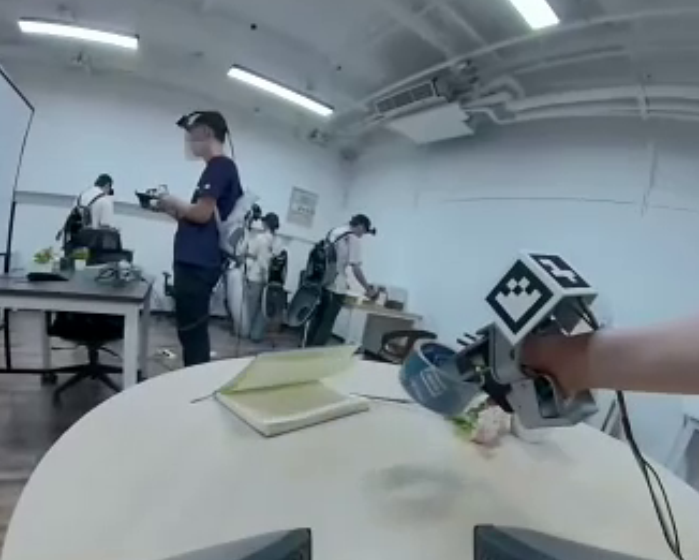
Depth to pixel (x=517, y=485), please.
0.32 meters

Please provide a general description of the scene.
The photo shows a bright indoor room with pale walls, ceiling lights and a round table in the foreground. An arm with a gripping device bearing a black-and-white patterned cube reaches over the table from the right. Several people wearing headgear stand in the background, some of them near other tables.

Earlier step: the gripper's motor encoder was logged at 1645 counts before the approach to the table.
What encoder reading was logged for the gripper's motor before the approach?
1645 counts.

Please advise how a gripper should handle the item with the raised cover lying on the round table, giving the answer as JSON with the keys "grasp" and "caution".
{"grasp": "Close the cover gently, then grip the item across its thickness at one edge.", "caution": "Avoid lifting it by the loose cover alone, as this may bend or tear it."}

i need the depth for pixel (x=560, y=149)
2.87 meters

How far away from the viewer does pixel (x=571, y=129) sit?
2.81 meters

Between the tape at pixel (x=436, y=378) and pixel (x=363, y=299), how far is it?
3.44 meters

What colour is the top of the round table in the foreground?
White or off-white.

